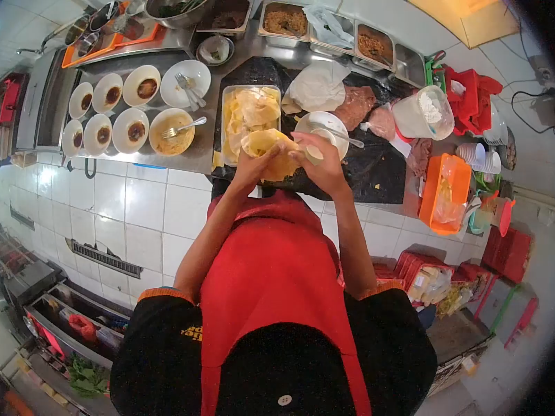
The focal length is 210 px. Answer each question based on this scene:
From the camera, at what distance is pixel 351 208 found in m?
0.447

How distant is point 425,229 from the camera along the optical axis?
5.876ft

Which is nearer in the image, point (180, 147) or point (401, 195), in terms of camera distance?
point (180, 147)

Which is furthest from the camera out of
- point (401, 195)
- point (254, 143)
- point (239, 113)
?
point (401, 195)

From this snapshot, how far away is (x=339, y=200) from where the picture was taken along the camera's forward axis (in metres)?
0.443

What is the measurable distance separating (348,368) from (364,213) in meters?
1.634

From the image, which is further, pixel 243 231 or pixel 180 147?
pixel 180 147

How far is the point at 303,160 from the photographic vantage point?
1.412 ft

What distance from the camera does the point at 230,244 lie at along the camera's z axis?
42.1cm

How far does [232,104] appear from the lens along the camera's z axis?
551 millimetres

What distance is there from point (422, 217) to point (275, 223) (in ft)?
1.990

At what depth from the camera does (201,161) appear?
650 mm

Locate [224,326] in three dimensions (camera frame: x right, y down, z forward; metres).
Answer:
(-0.060, 0.142, 0.222)

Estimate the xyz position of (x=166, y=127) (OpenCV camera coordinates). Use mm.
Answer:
(-352, -263, 585)

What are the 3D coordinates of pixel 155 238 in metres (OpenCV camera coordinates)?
(-1.000, 0.253, 1.554)

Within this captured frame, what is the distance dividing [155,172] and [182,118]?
1.073 metres

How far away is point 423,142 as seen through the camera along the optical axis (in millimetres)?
676

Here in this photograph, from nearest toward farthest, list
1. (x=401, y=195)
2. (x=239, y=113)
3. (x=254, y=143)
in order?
(x=254, y=143), (x=239, y=113), (x=401, y=195)

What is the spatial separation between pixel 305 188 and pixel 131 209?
1.521 meters

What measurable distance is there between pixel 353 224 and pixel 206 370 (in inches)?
15.40

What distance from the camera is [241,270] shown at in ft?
1.139

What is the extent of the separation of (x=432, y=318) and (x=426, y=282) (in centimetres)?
92.5
